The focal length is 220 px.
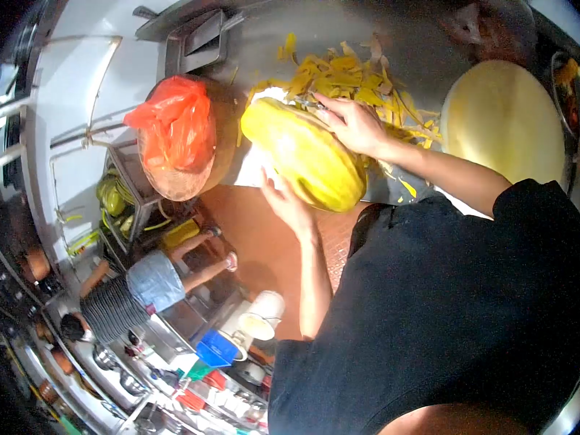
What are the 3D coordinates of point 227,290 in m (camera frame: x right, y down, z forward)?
(-0.649, 0.745, 2.152)

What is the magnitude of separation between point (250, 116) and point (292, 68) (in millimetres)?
197

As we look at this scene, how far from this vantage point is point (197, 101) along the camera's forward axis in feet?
1.409

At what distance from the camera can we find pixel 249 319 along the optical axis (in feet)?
5.738

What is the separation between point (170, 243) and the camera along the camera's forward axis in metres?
1.867

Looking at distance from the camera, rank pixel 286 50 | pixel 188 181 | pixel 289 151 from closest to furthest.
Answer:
pixel 289 151 < pixel 286 50 < pixel 188 181

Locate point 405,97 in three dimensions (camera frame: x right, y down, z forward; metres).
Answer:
(0.273, -0.288, 0.425)

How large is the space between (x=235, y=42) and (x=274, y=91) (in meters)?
0.235

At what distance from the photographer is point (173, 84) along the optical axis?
1.459 ft

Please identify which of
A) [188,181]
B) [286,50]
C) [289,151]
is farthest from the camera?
[188,181]

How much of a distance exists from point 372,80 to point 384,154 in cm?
26.4

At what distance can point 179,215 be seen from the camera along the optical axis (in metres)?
1.817

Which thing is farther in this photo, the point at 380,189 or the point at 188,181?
the point at 188,181

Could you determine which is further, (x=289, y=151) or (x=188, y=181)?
(x=188, y=181)

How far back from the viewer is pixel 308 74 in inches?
18.76

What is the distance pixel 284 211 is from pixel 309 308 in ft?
0.665

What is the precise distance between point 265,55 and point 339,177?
419mm

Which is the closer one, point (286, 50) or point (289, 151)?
point (289, 151)

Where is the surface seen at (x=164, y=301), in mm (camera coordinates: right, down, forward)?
(-824, 542, 1208)

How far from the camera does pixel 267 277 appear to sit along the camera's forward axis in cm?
189.9

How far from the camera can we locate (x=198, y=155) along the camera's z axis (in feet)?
1.818

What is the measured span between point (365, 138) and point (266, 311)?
1693mm

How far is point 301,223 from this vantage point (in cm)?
41.2
